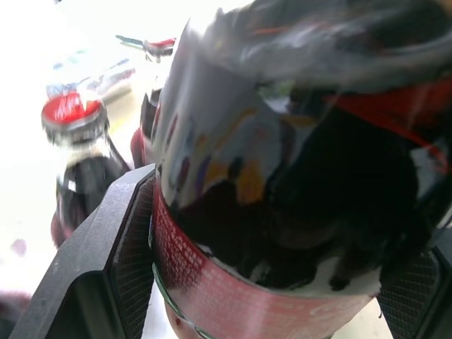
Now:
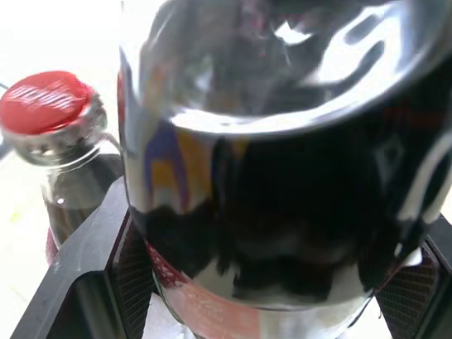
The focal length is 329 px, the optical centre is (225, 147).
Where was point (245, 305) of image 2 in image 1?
moved
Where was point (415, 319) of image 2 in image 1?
on the gripper
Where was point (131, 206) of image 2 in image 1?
on the gripper
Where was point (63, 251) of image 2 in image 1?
on the gripper
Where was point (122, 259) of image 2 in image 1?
on the gripper
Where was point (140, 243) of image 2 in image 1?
on the gripper
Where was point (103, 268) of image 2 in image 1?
on the gripper
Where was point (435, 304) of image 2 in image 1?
on the gripper
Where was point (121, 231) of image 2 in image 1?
on the gripper
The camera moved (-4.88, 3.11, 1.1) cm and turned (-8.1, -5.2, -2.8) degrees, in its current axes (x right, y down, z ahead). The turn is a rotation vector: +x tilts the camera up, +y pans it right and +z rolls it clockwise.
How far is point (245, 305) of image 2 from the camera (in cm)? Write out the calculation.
Same point in image 1: it moved, so can't triangulate
Depth ≈ 6.0 cm
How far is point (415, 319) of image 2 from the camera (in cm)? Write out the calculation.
Same point in image 1: it moves with the camera, so can't triangulate
Depth ≈ 6.6 cm
